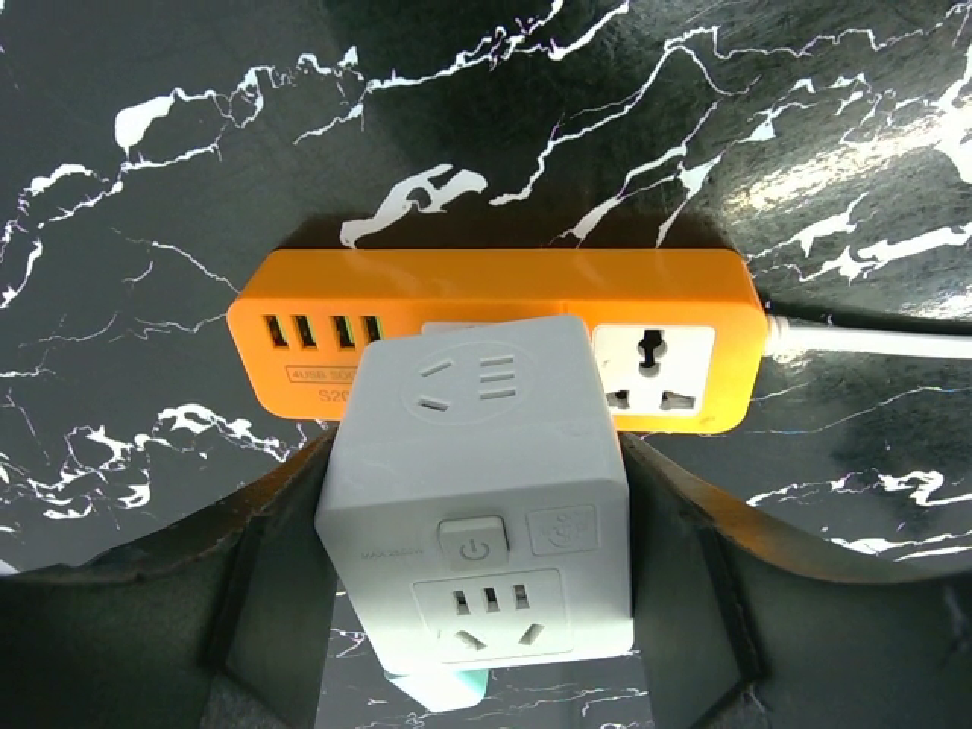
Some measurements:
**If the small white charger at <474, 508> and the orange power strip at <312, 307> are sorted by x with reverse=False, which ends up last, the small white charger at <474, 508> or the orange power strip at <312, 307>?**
The small white charger

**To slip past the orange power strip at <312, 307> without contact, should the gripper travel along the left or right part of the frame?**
Right

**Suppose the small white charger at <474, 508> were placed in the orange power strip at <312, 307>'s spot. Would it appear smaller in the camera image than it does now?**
Yes

